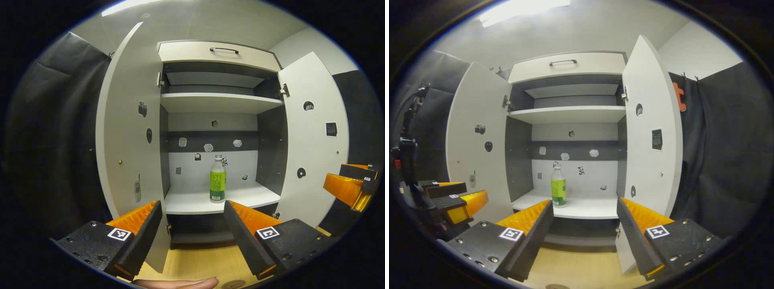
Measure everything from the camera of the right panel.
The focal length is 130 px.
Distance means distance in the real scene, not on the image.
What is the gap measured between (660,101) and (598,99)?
55.9 cm

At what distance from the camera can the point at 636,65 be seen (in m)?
0.271

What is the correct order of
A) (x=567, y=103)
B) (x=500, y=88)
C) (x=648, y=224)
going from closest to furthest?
(x=648, y=224), (x=500, y=88), (x=567, y=103)

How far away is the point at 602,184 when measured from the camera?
0.721m

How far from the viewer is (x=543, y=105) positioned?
0.735 meters

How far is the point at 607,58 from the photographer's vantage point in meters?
0.424

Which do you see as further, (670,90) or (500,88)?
(500,88)

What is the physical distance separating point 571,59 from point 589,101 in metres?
0.327

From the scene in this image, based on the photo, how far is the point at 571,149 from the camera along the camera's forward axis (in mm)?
743

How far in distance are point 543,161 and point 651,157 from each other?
648 mm

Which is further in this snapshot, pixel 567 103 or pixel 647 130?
pixel 567 103

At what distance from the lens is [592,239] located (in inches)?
19.54

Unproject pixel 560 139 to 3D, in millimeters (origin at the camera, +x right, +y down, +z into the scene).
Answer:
(-124, -34, 749)

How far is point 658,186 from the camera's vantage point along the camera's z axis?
0.198m

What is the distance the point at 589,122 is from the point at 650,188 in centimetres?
55.2

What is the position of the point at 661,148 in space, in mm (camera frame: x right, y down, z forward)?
(144, 7, 202)

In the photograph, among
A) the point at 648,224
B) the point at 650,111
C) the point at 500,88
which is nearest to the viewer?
the point at 648,224

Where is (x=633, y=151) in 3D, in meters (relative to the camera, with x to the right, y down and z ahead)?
(0.158, 0.025, 0.371)

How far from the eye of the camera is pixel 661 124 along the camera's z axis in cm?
19.7

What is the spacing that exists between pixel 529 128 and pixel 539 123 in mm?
70

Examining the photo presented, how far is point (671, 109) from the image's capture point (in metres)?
0.161

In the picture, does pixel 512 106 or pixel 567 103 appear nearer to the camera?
pixel 512 106

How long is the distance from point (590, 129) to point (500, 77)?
55.7 centimetres
